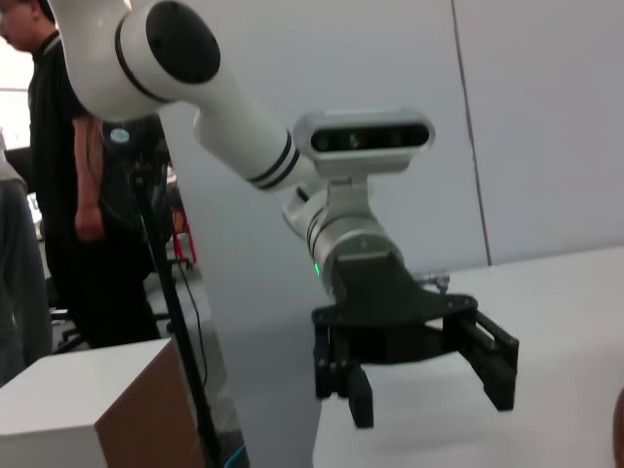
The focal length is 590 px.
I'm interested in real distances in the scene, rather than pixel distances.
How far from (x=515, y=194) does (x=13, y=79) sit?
2.24 meters

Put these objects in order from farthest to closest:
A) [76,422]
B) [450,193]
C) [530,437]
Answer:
[450,193] > [76,422] > [530,437]

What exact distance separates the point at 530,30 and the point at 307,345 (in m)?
0.52

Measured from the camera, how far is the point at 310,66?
2.477ft

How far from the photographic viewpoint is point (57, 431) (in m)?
0.64

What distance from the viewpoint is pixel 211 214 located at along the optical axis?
0.83 metres

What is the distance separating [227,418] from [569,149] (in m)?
1.07

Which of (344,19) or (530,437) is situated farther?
(344,19)

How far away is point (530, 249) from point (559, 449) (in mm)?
405

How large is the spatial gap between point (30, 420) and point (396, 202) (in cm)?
51.0

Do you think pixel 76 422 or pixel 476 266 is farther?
pixel 476 266

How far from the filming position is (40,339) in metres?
1.54

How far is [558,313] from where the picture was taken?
635 mm

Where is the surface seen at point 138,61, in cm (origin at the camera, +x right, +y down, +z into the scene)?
(-12.4, -12.0, 41.0)

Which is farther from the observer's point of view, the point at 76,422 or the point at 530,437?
the point at 76,422

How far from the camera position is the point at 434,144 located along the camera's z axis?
0.77 meters

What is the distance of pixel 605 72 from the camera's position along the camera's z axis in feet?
2.44

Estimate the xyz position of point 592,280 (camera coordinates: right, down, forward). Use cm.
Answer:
(31.9, 5.2, 69.5)

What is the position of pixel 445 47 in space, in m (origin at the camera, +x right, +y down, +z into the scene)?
(0.158, -0.235, 0.743)

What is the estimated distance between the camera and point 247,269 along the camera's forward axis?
2.772ft

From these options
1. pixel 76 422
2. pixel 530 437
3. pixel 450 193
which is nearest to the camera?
pixel 530 437

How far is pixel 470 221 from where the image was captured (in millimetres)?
794

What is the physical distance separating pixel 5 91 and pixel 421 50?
83.81 inches
